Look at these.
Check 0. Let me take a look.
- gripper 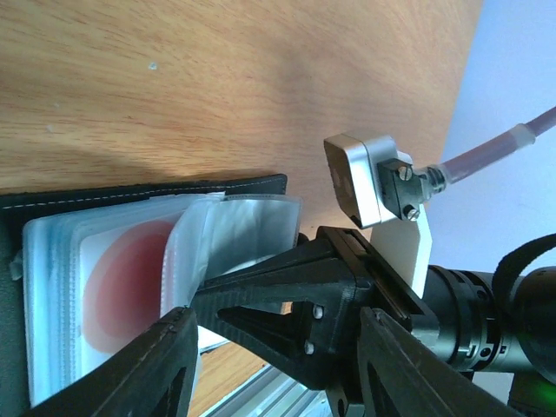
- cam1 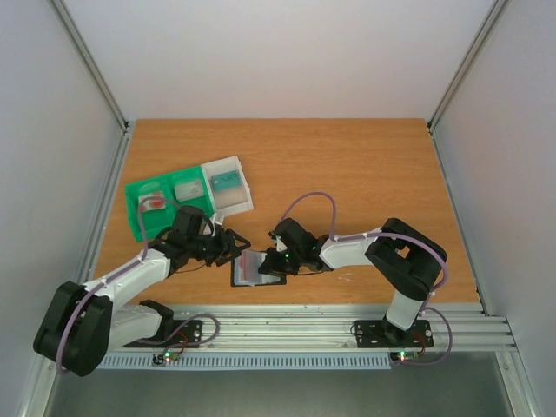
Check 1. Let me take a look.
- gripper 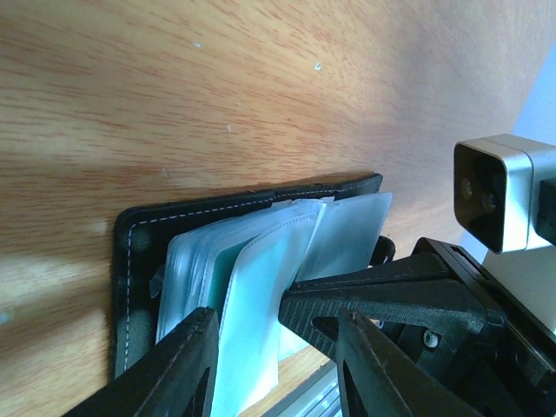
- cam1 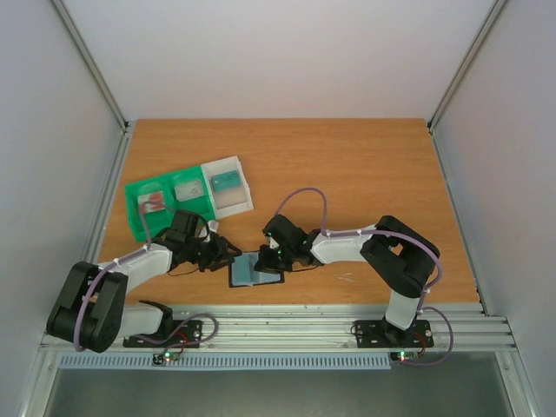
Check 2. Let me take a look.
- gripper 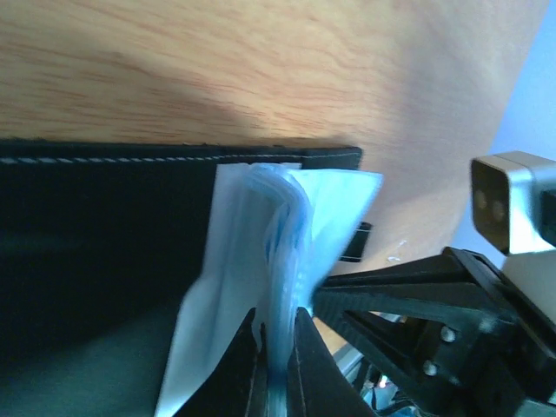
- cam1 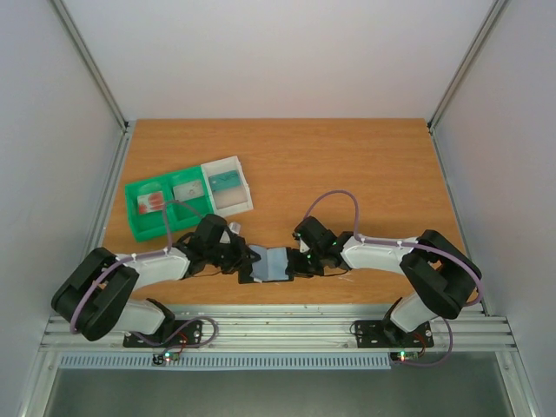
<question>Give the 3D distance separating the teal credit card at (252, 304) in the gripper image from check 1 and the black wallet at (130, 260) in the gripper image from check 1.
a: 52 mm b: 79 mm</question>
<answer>a</answer>
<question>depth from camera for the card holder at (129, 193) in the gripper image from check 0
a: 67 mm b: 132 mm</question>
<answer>b</answer>
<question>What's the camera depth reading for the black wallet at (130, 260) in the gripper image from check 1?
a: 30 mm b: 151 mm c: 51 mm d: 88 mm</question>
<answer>d</answer>
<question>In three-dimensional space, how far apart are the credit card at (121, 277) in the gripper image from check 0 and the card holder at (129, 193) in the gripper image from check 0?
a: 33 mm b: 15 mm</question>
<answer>a</answer>
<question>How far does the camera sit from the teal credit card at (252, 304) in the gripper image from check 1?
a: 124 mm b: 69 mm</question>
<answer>a</answer>
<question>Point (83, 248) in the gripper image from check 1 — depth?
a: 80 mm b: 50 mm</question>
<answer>a</answer>
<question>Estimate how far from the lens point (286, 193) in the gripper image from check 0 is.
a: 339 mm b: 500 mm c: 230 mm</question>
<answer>c</answer>
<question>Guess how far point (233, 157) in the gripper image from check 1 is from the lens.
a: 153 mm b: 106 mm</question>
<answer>b</answer>
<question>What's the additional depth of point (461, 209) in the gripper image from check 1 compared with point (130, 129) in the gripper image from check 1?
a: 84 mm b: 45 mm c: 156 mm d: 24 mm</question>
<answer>a</answer>
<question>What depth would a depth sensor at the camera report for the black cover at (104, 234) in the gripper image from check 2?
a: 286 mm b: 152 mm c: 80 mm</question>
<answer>c</answer>
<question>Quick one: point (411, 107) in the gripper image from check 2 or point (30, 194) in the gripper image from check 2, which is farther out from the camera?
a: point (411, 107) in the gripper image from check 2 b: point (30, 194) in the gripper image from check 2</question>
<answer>a</answer>
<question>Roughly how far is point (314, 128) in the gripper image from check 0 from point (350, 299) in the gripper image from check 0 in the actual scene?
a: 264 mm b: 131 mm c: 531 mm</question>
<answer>b</answer>
